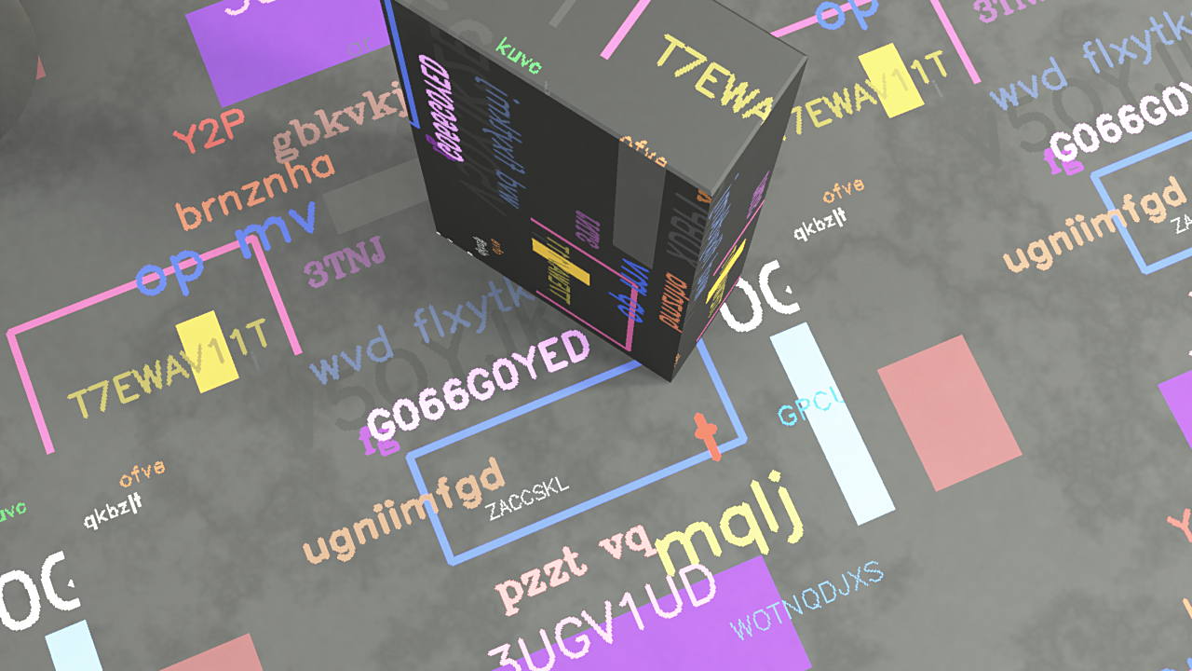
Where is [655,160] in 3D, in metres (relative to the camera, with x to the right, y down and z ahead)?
(0.013, -0.038, 0.363)

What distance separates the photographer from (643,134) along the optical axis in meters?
0.36

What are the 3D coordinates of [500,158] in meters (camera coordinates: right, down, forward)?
(-0.025, -0.046, 0.427)

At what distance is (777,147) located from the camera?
1.365ft

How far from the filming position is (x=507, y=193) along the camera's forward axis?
0.45m

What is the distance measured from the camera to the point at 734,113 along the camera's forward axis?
366 mm

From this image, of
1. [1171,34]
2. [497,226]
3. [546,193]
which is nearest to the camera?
[546,193]

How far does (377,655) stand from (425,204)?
0.14 metres

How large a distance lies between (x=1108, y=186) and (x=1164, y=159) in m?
0.02

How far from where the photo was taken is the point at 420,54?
1.294 feet

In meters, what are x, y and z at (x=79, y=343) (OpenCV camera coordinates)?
(-0.164, 0.003, 0.523)

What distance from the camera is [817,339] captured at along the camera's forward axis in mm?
526

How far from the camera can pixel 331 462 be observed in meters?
0.51

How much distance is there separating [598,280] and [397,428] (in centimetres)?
9.0

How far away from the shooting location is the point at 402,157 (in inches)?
21.33

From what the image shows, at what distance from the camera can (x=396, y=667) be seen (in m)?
0.50

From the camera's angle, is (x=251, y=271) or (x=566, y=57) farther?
(x=251, y=271)

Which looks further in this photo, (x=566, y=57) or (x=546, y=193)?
(x=546, y=193)

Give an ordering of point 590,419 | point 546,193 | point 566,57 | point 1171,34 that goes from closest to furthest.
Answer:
1. point 566,57
2. point 546,193
3. point 590,419
4. point 1171,34

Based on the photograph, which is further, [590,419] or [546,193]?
[590,419]

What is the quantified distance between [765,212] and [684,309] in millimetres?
103

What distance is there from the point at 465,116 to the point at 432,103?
0.01m

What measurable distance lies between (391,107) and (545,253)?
101 mm
